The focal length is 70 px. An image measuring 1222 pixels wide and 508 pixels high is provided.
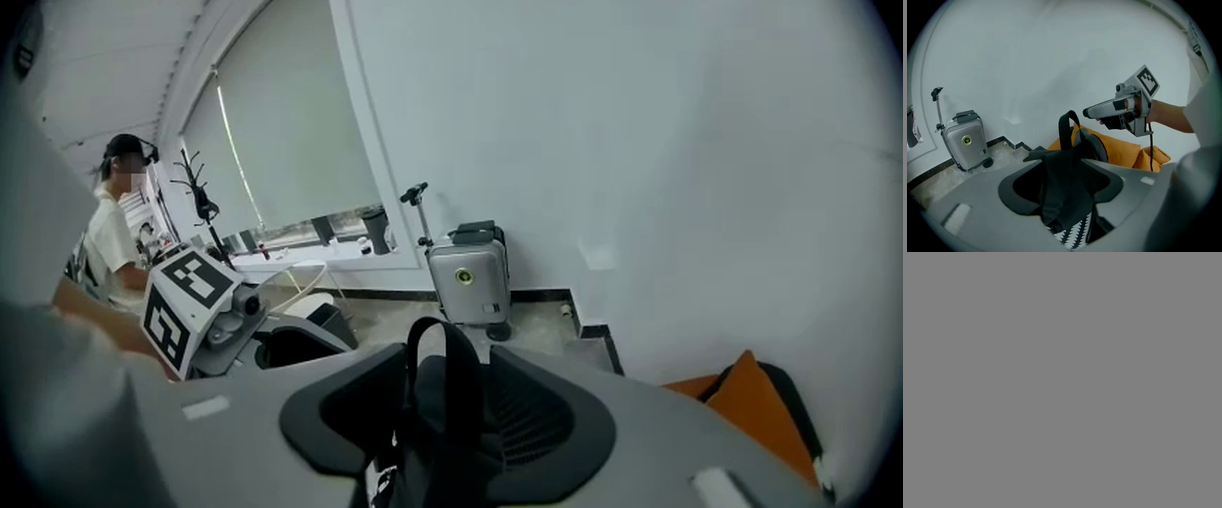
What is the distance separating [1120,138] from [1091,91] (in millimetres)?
489

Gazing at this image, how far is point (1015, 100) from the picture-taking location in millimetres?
832

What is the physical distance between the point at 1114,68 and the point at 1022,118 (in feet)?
3.59

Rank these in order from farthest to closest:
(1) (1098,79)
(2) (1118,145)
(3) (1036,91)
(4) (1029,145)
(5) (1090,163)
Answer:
(4) (1029,145), (3) (1036,91), (1) (1098,79), (2) (1118,145), (5) (1090,163)

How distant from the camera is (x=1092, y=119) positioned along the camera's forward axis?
61.9cm

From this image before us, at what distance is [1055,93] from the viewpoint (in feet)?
2.17

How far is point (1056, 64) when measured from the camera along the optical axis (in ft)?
1.91

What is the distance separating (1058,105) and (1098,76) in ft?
1.41

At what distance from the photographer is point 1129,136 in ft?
1.80

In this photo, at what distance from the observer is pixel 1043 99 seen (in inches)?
27.84

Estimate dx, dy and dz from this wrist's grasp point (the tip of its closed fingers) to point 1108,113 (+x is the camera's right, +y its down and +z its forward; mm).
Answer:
(84, -77, 32)

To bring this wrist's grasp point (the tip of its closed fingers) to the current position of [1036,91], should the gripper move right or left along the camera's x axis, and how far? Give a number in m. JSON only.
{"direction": "left", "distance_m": 0.304}

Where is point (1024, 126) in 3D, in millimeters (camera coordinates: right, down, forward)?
(-528, 19, 897)

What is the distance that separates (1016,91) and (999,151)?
0.83 metres

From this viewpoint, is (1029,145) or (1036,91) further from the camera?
(1029,145)

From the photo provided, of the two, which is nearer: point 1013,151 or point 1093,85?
point 1093,85

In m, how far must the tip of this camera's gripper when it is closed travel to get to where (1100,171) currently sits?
0.07

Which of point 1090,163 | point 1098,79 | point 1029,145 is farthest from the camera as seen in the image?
point 1029,145

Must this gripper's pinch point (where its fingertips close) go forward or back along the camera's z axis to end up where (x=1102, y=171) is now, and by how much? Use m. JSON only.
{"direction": "back", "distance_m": 0.062}

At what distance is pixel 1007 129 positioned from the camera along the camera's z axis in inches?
35.66

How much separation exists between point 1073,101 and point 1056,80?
0.27 m

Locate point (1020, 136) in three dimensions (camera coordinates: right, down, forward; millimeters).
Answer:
(-627, 162, 963)

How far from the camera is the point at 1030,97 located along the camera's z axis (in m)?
0.75

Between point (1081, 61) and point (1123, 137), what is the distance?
2.514ft

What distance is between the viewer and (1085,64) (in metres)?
0.52

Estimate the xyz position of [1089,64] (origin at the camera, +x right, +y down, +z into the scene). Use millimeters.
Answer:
(209, -506, 508)

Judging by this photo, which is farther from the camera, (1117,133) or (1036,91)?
(1036,91)
